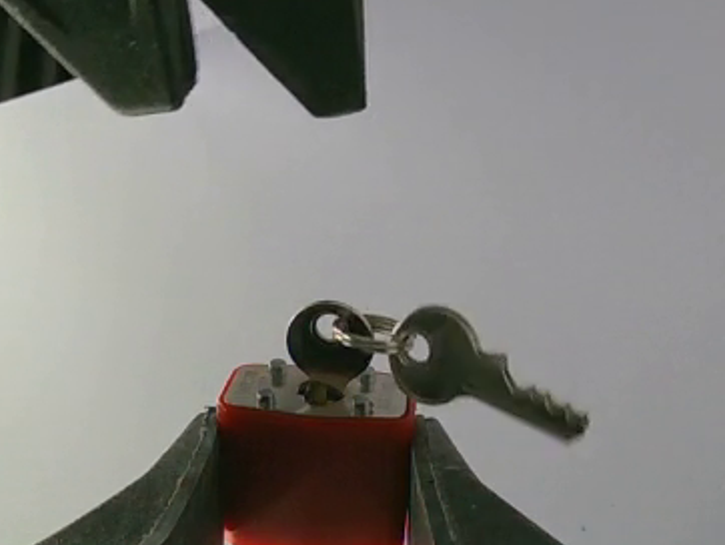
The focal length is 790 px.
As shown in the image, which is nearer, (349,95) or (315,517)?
(315,517)

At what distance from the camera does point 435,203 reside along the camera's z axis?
75.7 centimetres

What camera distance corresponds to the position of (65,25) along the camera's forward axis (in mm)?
118

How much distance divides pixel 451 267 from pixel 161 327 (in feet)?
1.051

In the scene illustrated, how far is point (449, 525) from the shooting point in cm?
9.1

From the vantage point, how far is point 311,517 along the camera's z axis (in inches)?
5.16

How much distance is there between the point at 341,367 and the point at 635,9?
708mm

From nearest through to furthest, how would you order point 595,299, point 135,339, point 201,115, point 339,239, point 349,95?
point 349,95 → point 595,299 → point 339,239 → point 135,339 → point 201,115

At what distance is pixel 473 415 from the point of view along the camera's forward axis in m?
0.682

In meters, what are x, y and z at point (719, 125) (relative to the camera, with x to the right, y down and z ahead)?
(0.304, -0.124, 0.678)

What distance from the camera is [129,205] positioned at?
0.901 m

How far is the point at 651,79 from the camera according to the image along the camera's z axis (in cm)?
71.4

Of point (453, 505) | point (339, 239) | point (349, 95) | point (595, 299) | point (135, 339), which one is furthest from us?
point (135, 339)

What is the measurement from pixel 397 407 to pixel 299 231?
680 mm

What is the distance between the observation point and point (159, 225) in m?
0.876

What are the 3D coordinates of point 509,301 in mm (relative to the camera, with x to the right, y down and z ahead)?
(131, 27, 701)

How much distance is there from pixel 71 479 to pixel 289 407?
30.62 inches

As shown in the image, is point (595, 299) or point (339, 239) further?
point (339, 239)

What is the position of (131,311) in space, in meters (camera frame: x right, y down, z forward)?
(-0.253, 0.044, 0.856)

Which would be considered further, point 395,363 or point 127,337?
point 127,337

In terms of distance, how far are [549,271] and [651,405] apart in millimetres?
145

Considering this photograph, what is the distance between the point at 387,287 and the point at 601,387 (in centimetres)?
21.8

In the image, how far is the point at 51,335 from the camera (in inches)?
34.94
